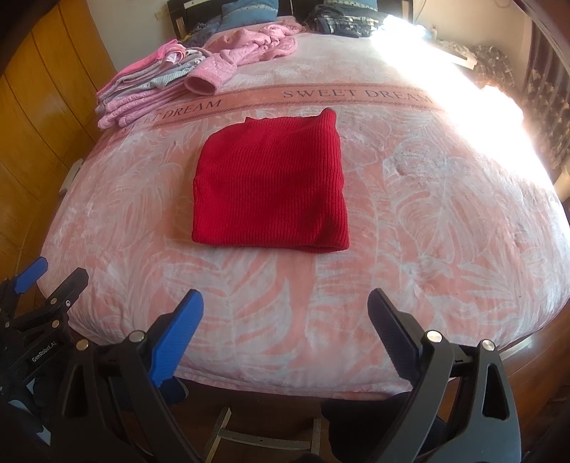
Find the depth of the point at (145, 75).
47.8 cm
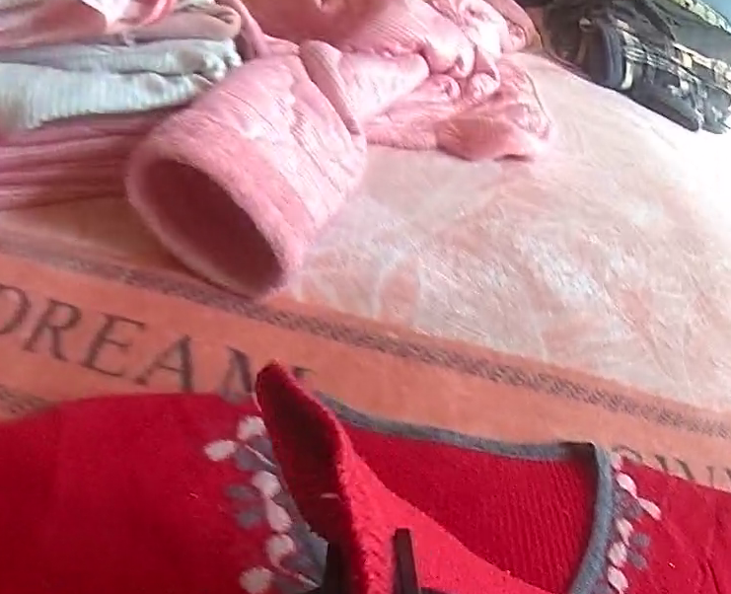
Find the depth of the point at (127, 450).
25.4 cm
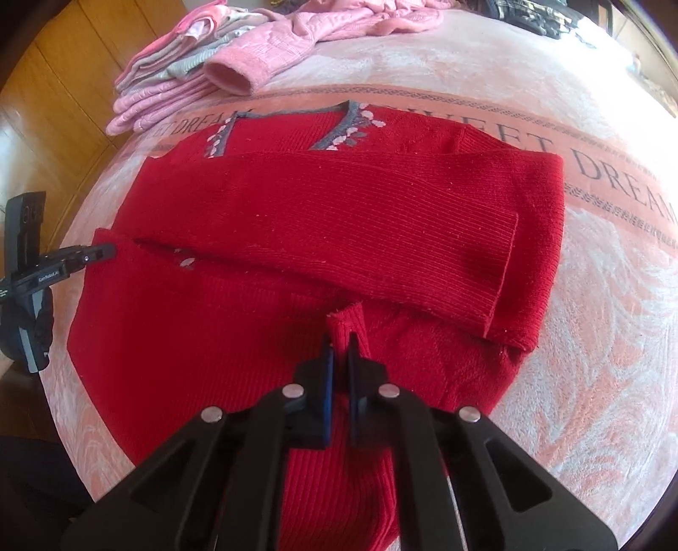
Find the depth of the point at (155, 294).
17.3 cm
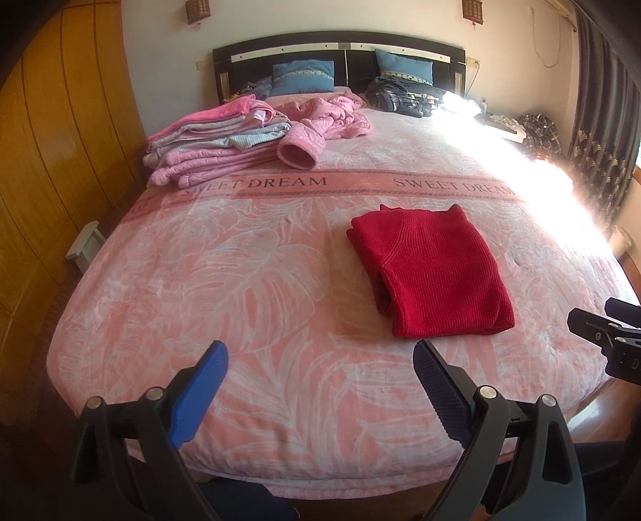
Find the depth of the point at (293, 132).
61.7 cm
